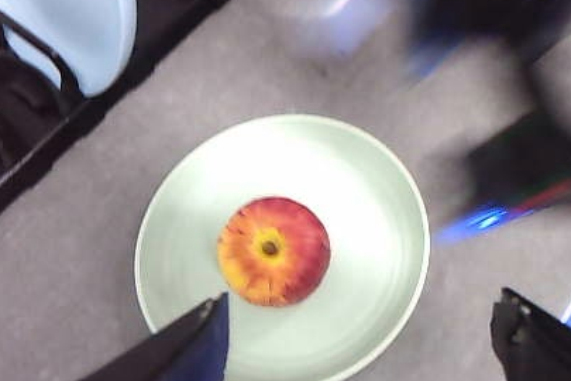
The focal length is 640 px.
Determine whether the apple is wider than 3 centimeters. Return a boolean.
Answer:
true
